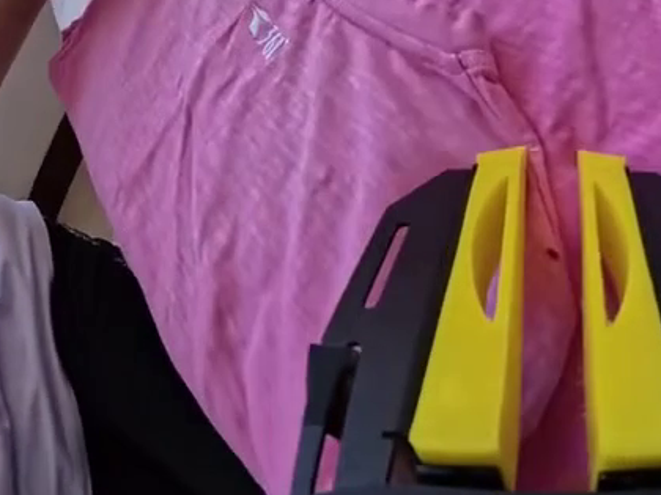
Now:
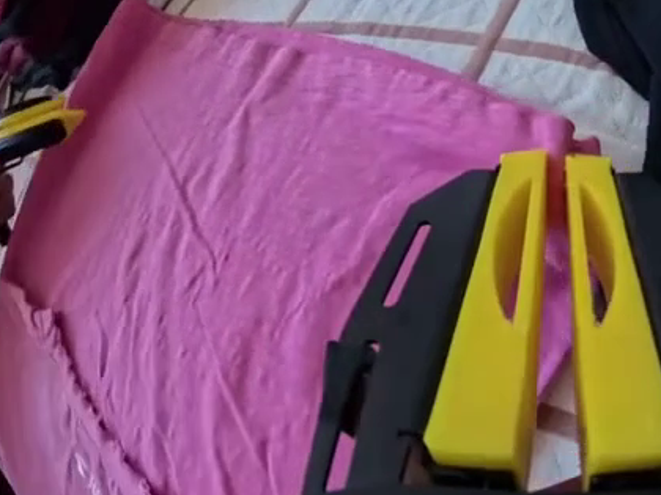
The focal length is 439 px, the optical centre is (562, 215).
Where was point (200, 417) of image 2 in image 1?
out of view
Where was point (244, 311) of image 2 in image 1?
out of view
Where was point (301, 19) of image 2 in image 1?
out of view
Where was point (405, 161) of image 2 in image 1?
out of view
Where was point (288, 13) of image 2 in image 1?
out of view
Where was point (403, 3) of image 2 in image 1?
out of view
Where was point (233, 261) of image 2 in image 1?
out of view
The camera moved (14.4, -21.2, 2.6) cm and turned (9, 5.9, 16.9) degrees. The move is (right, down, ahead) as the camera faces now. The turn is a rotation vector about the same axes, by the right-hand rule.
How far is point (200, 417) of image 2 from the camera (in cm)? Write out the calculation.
Match in image 1: out of view, so can't triangulate
Depth by eye ~ 19.1 cm
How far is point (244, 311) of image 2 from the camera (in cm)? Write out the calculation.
Match in image 1: out of view, so can't triangulate
Depth by eye ~ 21.4 cm
